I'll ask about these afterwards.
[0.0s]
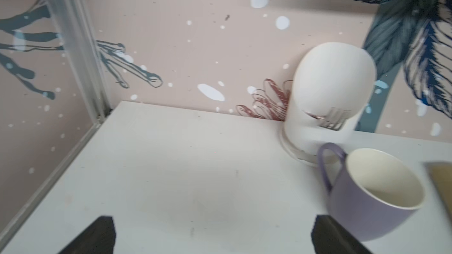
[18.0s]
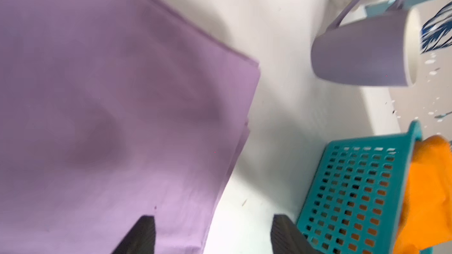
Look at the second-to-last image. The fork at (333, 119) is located 24.5 centimeters from the end effector's fingertips.
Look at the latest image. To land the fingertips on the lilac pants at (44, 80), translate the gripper 9.3 centimeters to the left, 4.5 centimeters up and 4.7 centimeters forward.
